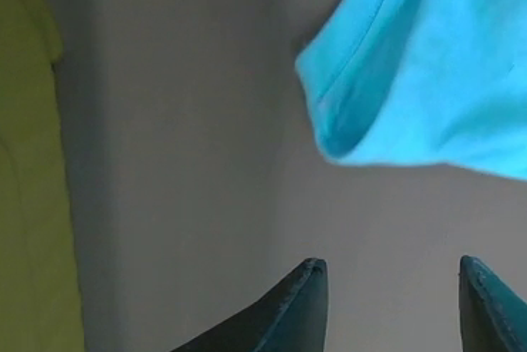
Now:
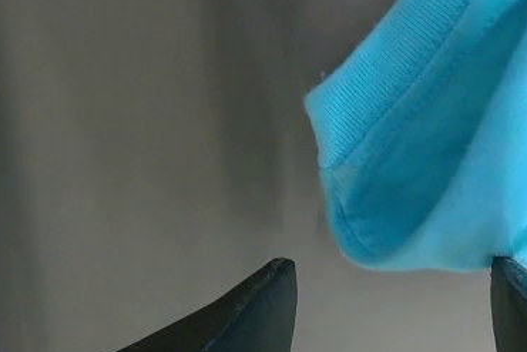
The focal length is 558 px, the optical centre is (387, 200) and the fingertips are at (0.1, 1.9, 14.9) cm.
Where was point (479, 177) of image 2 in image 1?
[404, 100]
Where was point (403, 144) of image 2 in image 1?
[358, 86]
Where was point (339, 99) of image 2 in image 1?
[315, 58]
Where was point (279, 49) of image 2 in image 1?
[276, 34]
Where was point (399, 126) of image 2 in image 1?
[354, 74]
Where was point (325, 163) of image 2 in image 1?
[311, 102]
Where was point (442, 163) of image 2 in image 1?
[382, 94]
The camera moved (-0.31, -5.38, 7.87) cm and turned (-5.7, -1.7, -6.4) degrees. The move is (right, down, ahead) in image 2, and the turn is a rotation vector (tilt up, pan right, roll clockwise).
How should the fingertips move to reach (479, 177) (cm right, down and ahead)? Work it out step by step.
Same point in image 1: (404, 100)
Lens distortion: small
Corrected for the turn = (404, 100) rotated by (5.7, 1.7, 6.4) degrees = (436, 45)
Shift in y = 45 - 177 = -132 px
Pixels from centre = 45 - 200 = -155 px
Depth = (focal length × move down - pixels from centre × move ahead) / shift = (558 × (-5.38) - (-155) × 7.87) / (-132) = (-3002.04 - (-1219.85)) / (-132) = -1782.19 / (-132) = 13.5 cm
Right of the camera = (x - centre x) × depth / focal length = (479 - 387) × 13.5 / 558 = 2.2 cm
Down from the camera = (y - centre y) × depth / focal length = (177 - 200) × 13.5 / 558 = -0.6 cm
From the fingertips = (right, down, depth) - fingertips = (2.2, -0.6, 13.5) - (0.1, 1.9, 14.9) = (2.1, -2.5, -1.4) cm
If I closed now, would that point be between the fingertips? no
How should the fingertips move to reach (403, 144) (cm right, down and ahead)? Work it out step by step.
Same point in image 1: (358, 86)
Lens distortion: small
Corrected for the turn = (358, 86) rotated by (5.7, 1.7, 6.4) degrees = (390, 25)
Shift in y = 25 - 144 = -119 px
Pixels from centre = 25 - 200 = -175 px
Depth = (focal length × move down - pixels from centre × move ahead) / shift = (558 × (-5.38) - (-175) × 7.87) / (-119) = (-3002.04 - (-1377.25)) / (-119) = -1624.79 / (-119) = 13.7 cm
Right of the camera = (x - centre x) × depth / focal length = (403 - 387) × 13.7 / 558 = 0.4 cm
Down from the camera = (y - centre y) × depth / focal length = (144 - 200) × 13.7 / 558 = -1.4 cm
From the fingertips = (right, down, depth) - fingertips = (0.4, -1.4, 13.7) - (0.1, 1.9, 14.9) = (0.3, -3.3, -1.2) cm
If I closed now, would that point be between the fingertips? no
